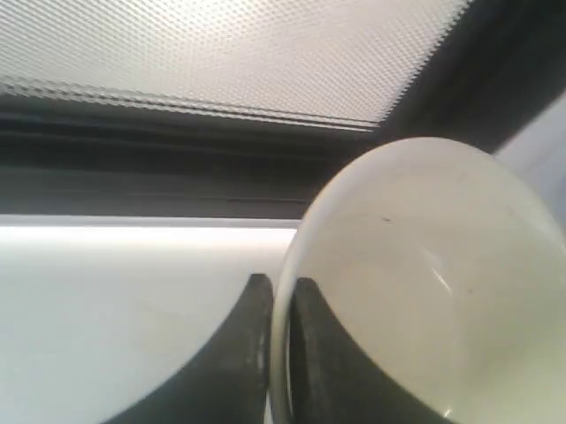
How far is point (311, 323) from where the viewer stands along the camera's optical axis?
90 millimetres

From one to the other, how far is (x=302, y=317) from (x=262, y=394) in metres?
0.026

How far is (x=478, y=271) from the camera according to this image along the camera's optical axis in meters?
0.173

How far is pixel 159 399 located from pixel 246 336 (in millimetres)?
24

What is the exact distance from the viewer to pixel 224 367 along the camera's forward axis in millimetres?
73

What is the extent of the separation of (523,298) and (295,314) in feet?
0.371

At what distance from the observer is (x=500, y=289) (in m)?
0.169

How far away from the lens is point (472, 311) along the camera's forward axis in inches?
6.82

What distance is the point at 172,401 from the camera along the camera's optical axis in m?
0.063

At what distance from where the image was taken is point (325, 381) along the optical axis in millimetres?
71

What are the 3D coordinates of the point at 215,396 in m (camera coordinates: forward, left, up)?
(0.065, 0.010, -0.030)

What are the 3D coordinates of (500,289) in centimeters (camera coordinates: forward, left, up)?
(17.0, -8.4, -3.7)

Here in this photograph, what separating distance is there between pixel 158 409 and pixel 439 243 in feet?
0.455

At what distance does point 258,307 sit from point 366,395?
35mm

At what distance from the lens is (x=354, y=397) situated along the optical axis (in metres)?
0.066

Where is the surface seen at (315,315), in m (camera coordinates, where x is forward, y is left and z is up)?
(0.094, -0.007, -0.026)

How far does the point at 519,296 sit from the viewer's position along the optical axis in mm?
166
